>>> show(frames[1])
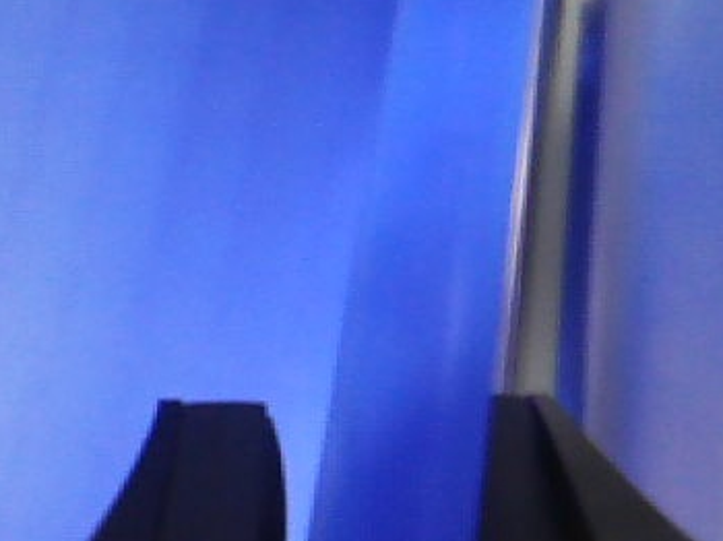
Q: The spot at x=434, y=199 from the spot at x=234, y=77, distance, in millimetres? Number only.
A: 140
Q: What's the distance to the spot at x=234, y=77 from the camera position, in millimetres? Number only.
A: 276
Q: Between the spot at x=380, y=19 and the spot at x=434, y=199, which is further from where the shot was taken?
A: spot at x=380, y=19
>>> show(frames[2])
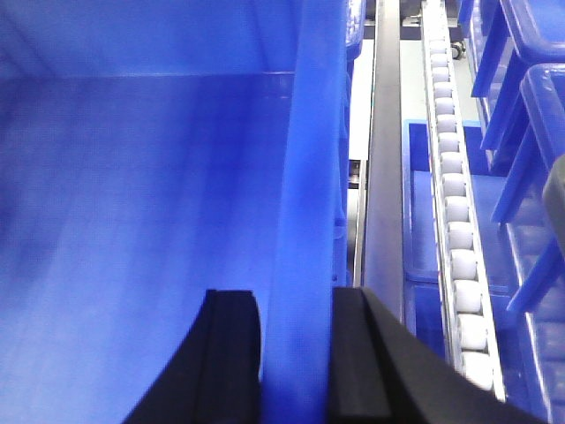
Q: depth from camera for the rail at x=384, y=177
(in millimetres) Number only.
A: 499
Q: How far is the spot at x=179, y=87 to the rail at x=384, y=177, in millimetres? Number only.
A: 254
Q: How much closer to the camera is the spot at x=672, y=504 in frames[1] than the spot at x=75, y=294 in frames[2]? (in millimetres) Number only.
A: 67
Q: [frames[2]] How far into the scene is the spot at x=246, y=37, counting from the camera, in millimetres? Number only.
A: 318
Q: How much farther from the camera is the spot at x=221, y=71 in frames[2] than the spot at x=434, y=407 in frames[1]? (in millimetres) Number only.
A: 232
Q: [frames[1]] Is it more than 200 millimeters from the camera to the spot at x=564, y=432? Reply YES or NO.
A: NO.
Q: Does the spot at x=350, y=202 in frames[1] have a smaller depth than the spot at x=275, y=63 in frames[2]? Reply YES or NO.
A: YES.
